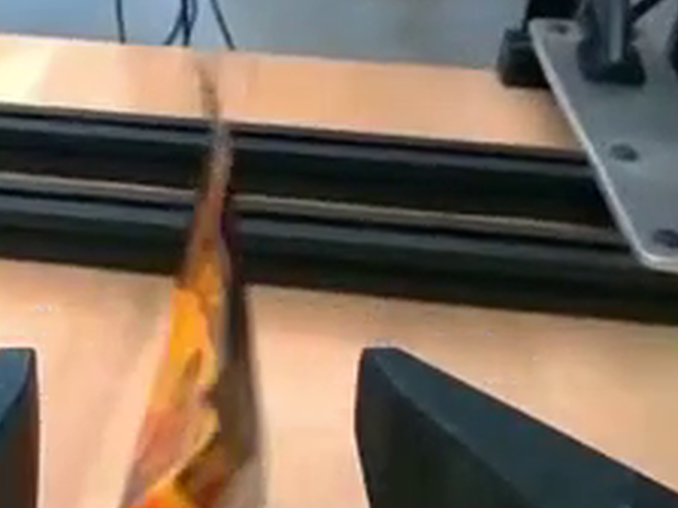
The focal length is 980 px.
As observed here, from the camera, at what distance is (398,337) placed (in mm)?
302

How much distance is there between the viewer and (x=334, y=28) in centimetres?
268.7

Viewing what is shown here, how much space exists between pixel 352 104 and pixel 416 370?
32.6 centimetres

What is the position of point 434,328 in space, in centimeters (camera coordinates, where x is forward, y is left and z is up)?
(30.9, -2.6, -2.2)

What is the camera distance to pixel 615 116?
0.390m

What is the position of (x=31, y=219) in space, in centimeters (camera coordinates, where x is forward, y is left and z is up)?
(30.2, 9.8, 1.1)

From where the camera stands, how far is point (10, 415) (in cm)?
8.3

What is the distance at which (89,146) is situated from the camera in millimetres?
343

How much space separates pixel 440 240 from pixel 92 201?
11.1cm

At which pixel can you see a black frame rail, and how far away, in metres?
(404, 179), 0.353 metres

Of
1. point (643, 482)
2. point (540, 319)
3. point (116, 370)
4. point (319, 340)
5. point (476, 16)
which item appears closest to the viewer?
point (643, 482)

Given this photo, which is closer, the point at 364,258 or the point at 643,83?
the point at 364,258

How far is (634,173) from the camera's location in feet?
1.168

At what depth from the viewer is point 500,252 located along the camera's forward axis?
1.040ft

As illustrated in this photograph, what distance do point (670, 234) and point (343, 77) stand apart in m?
0.165

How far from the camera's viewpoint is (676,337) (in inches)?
12.64

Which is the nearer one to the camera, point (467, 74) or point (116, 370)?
point (116, 370)

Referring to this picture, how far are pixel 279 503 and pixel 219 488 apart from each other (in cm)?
10.3
